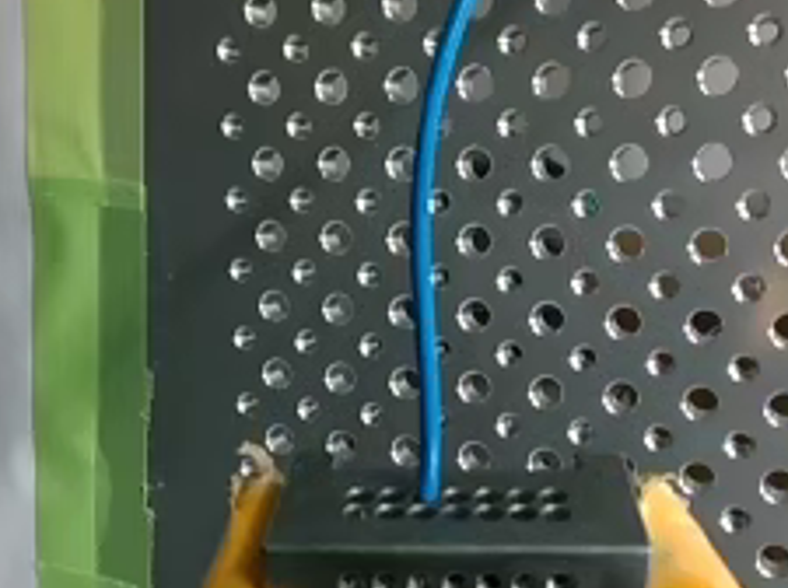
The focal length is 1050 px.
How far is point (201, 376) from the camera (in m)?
0.314
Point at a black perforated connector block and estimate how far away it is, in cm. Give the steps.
Position in the image: (523, 551)
Endpoints: (267, 542), (646, 542)
Size in the image = 646 − 267 = 379 px
True size ≈ 3.9 cm
Distance from the camera = focal length × true size / size in the image = 1050 × 3.9 / 379 = 10.8 cm
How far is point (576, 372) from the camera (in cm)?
27.7
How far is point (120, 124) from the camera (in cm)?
30.5
